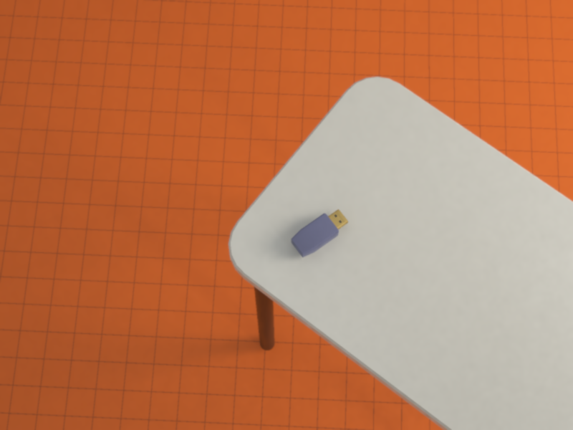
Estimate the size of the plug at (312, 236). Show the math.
True size ≈ 2.9 cm
Edge pixels: (295, 249), (343, 215)
Size in the image = √((343 − 295)² + (249 − 215)²) = 59 px
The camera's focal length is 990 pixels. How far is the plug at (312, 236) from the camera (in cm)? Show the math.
Depth = focal length × true size ÷ size in the image = 990 × 2.9 ÷ 59 = 48.7 cm
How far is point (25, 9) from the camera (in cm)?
75.7
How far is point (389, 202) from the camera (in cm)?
48.6
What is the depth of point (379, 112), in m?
0.501
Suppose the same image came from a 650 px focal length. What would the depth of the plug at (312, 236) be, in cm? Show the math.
Depth = focal length × true size ÷ size in the image = 650 × 2.9 ÷ 59 = 31.9 cm
